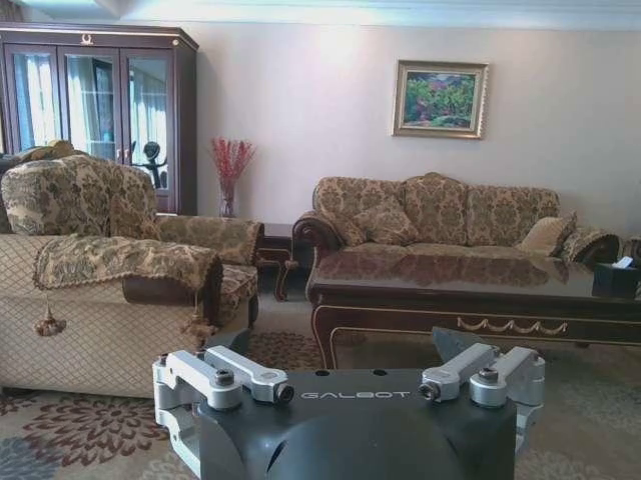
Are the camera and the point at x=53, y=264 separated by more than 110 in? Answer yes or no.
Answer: No.
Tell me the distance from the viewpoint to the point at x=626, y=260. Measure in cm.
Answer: Somewhere near 180.9 cm.
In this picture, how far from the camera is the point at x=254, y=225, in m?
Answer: The depth is 2.307 m.
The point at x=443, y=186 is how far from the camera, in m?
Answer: I'd estimate 3.363 m.
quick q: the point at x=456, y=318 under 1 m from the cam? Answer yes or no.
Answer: No.
